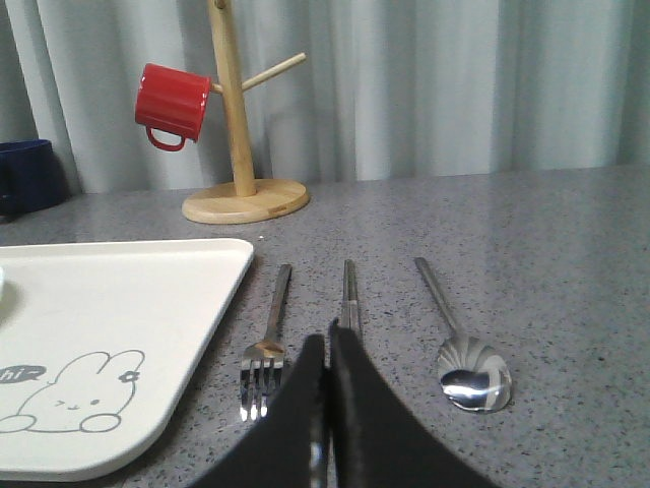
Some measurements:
Must the end effector translate rightward to align with the spoon at <474, 378>? Yep
Moving forward 21 in along where it's aimed, does the hand stay short of the handle at <425, 269>? Nope
How far must the end effector move forward until its tips are level with the white plate at <109, 324>? Answer in a sentence. The remaining forward travel before the fingers are even with the white plate at <109, 324> is 8.1 in.
Align with the handle at <425, 269>: left or right? Answer in a sentence. Compared with the jaws, the handle at <425, 269> is off to the right.
